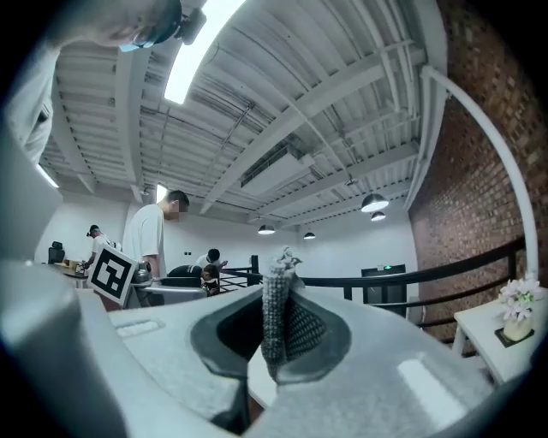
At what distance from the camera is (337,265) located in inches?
211.26

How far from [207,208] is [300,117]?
343.5cm

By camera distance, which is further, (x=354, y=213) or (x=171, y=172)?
(x=354, y=213)

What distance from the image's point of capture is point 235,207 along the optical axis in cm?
445.6

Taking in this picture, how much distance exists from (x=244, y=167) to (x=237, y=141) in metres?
0.45

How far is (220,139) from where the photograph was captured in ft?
5.99

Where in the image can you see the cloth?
(276, 309)

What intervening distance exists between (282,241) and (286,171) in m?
4.34

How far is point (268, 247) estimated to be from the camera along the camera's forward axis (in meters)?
5.53

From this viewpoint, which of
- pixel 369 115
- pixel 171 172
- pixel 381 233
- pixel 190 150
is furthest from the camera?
pixel 381 233

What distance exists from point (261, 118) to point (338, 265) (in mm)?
6014

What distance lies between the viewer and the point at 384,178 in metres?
2.90

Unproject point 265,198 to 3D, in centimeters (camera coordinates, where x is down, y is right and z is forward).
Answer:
(-63.9, -28.2, 400.8)

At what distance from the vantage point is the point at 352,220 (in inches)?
205.72

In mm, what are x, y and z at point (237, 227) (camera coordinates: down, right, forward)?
(297, -1415, 4805)

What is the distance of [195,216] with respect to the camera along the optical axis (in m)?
3.88

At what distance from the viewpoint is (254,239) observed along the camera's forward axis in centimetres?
517.6

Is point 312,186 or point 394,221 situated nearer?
point 312,186
